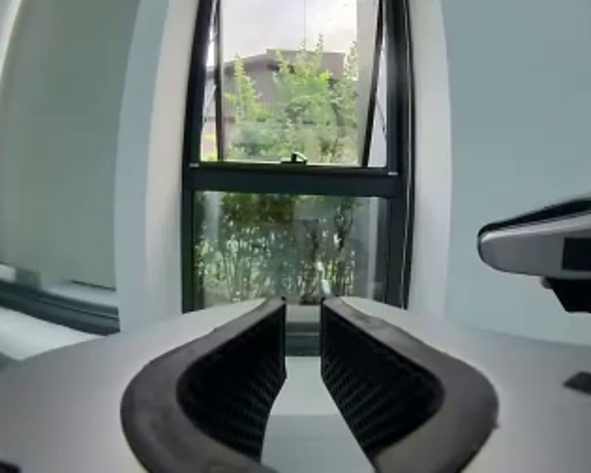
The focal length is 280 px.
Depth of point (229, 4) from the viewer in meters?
Approximately 0.896 metres
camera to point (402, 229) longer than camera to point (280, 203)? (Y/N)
N
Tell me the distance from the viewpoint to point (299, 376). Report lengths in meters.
Approximately 0.965 metres
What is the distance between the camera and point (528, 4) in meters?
Approximately 0.544 metres
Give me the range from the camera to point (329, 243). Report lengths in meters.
Approximately 1.169 metres
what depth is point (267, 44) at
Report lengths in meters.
Approximately 0.963 metres
